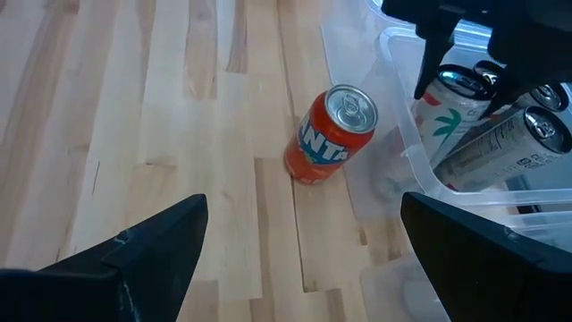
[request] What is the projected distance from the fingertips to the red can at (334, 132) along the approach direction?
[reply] 15.4 centimeters
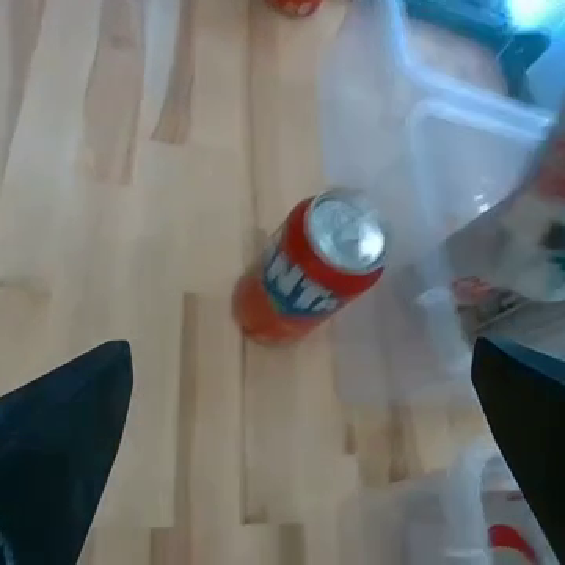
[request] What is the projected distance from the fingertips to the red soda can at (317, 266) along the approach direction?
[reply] 16.9 centimeters
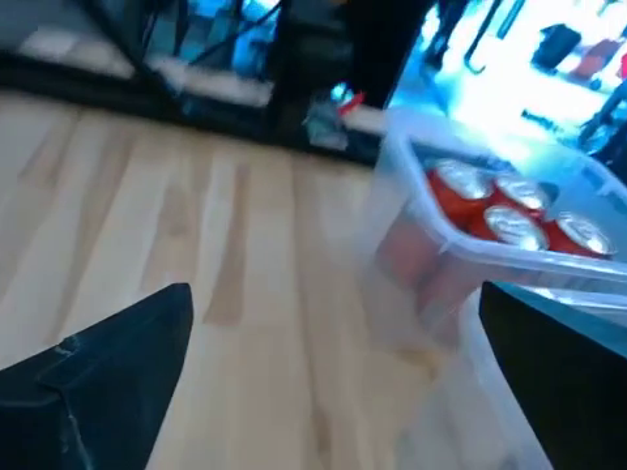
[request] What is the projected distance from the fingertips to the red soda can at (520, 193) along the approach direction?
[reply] 28.2 centimeters
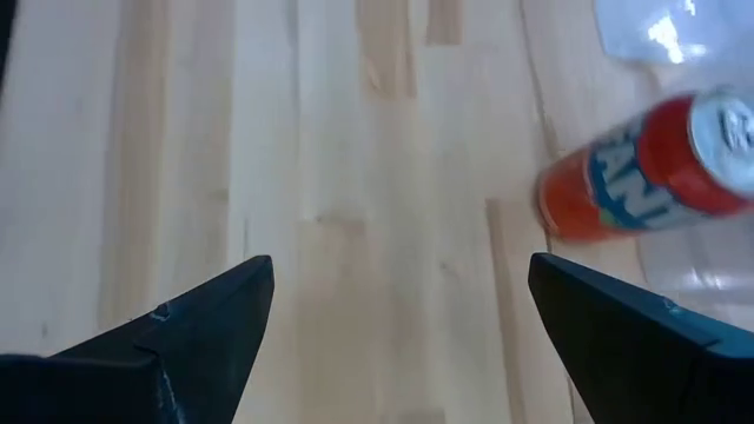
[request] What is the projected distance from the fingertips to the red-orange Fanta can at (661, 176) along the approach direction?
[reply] 7.8 centimeters
